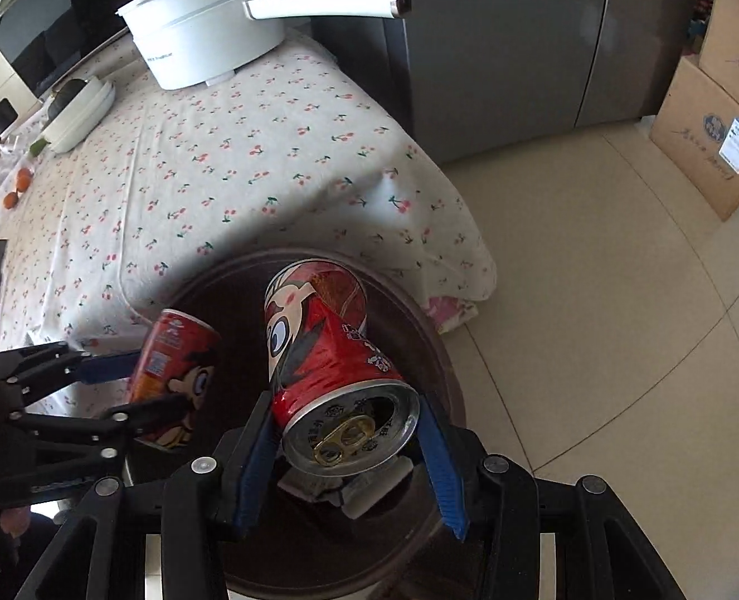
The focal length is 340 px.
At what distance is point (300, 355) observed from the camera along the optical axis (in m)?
0.111

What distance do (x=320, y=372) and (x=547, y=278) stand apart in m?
0.514

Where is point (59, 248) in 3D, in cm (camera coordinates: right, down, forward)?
(-34.3, -6.2, 26.3)

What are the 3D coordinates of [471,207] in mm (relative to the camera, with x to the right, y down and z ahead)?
(183, -165, 579)

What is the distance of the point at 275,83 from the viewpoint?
338 millimetres

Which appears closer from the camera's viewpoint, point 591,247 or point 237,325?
point 237,325

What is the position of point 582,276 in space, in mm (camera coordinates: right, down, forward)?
(364, -43, 506)

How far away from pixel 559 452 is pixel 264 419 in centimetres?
47.6

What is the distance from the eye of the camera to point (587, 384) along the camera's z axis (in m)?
0.439

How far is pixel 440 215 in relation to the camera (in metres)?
0.313

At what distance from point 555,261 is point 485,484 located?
0.547m

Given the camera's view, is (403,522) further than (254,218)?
No

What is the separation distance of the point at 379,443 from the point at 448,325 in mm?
353

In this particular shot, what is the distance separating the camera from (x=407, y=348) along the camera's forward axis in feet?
0.777

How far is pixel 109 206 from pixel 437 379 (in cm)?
35.6

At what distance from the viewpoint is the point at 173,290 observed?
23.9 cm

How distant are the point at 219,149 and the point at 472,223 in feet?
0.873

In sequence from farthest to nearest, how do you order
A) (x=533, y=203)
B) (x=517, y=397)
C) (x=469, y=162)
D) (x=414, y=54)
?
(x=469, y=162), (x=533, y=203), (x=517, y=397), (x=414, y=54)

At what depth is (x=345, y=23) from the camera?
18.27 inches

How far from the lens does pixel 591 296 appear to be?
49.0cm

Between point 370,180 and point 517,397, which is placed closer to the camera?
point 370,180

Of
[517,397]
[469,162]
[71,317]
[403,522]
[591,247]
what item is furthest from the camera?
[469,162]

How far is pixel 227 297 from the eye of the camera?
0.270 m
